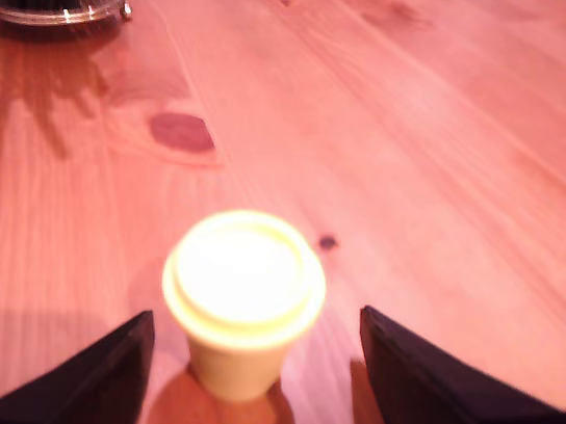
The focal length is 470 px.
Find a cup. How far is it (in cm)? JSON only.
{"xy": [243, 280], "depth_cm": 9.9}
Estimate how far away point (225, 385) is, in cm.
11.7
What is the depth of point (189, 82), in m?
0.25
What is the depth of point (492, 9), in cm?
35.6
